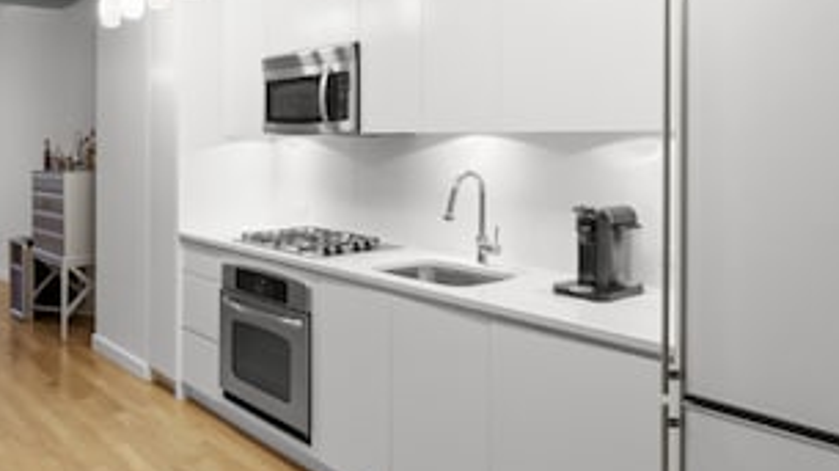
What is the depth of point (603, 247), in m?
2.588
